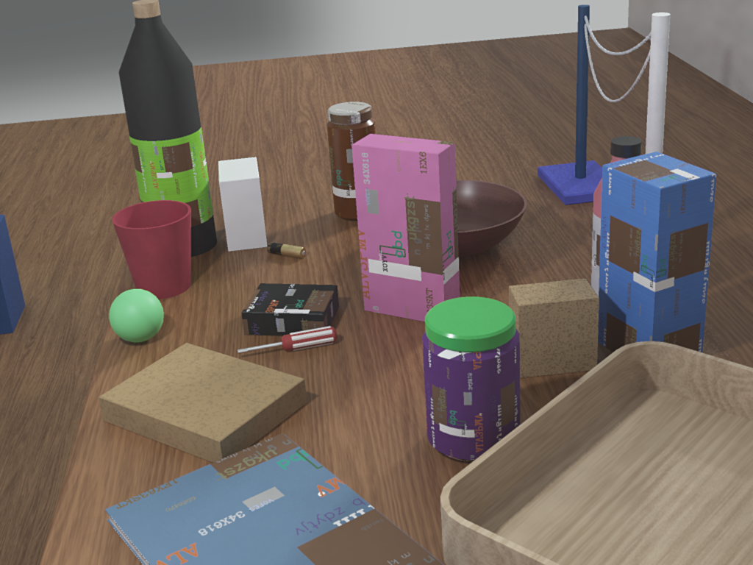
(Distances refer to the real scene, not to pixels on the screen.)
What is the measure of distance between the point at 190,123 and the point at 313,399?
43.8cm

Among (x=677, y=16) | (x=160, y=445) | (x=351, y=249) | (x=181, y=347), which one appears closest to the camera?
(x=160, y=445)

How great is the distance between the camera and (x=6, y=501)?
7.956 ft

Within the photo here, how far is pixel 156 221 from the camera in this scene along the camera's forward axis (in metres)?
1.248

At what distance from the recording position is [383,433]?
3.057 ft

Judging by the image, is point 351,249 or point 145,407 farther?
point 351,249

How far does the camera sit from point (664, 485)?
2.736ft

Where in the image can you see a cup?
(156, 246)

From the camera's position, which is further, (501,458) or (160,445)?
(160,445)

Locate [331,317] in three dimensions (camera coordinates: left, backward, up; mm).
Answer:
(49, -1129, -38)

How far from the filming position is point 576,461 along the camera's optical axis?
0.870 m

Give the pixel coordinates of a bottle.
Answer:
(166, 123)

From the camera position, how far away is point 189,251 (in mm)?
1218

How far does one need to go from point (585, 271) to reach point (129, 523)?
618mm

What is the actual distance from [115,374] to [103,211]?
3196 mm

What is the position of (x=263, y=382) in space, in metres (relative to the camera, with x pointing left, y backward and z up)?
(0.105, -0.973, -0.093)

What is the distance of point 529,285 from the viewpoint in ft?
3.296

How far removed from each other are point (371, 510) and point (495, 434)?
0.127 meters

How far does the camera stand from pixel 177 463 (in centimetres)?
91.0
